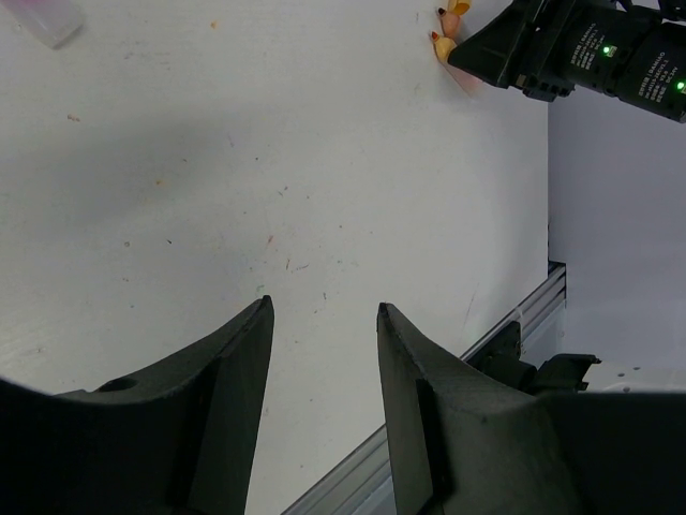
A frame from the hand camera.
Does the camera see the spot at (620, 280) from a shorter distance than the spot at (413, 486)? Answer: nope
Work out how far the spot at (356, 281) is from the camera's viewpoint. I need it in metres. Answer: 0.398 m
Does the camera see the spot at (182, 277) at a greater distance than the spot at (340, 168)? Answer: nope
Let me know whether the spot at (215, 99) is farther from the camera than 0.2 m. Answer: yep
